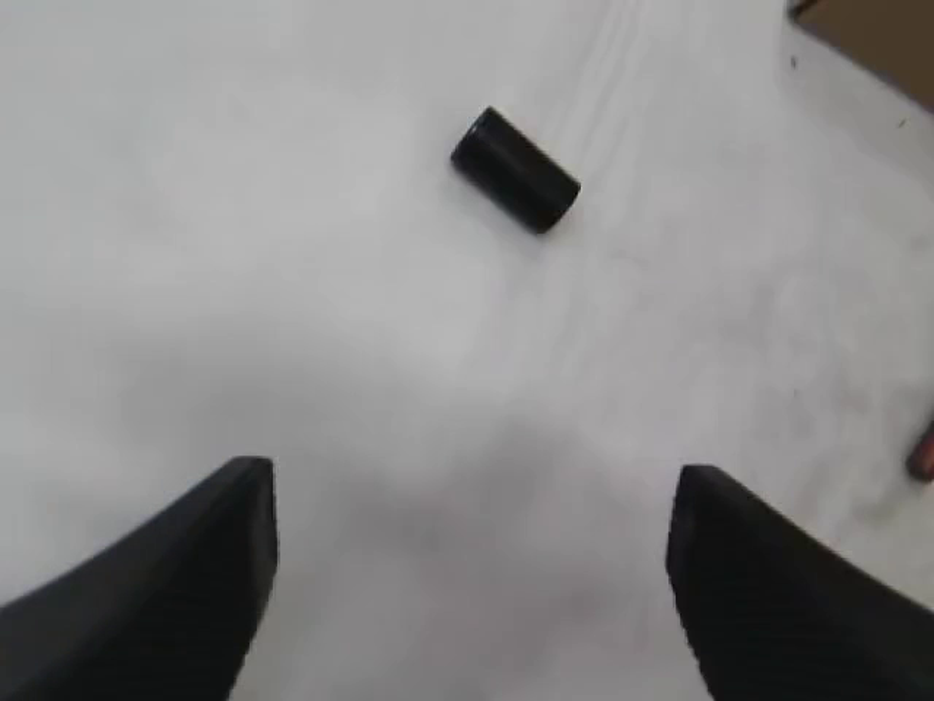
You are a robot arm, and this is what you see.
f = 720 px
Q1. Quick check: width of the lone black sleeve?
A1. approx. 0.019 m

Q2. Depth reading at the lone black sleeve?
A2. approx. 0.194 m

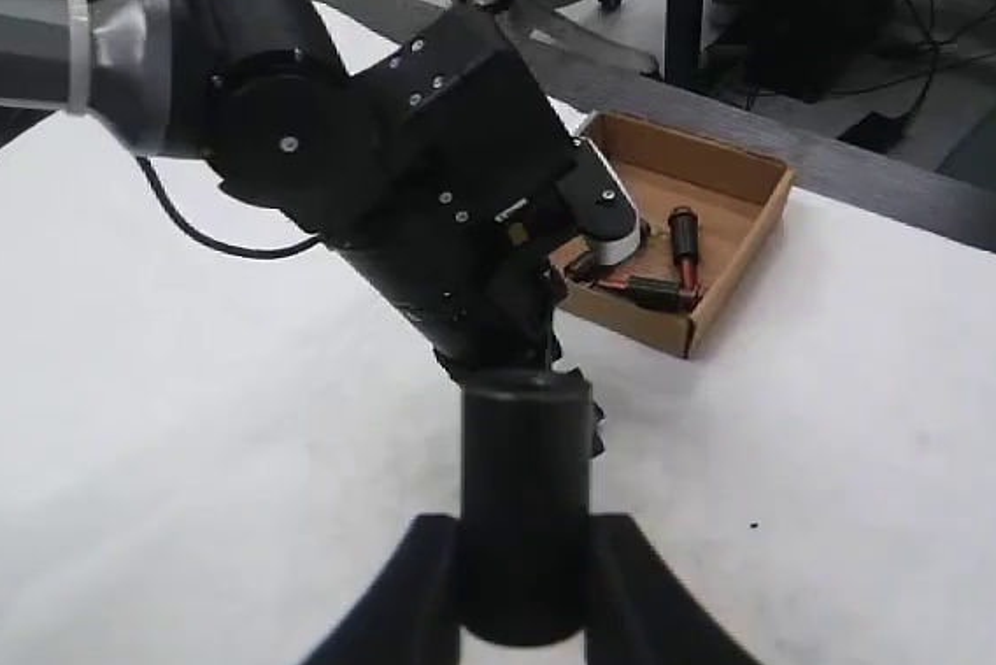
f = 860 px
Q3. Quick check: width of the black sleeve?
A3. approx. 0.017 m

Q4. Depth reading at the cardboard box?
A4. approx. 0.540 m

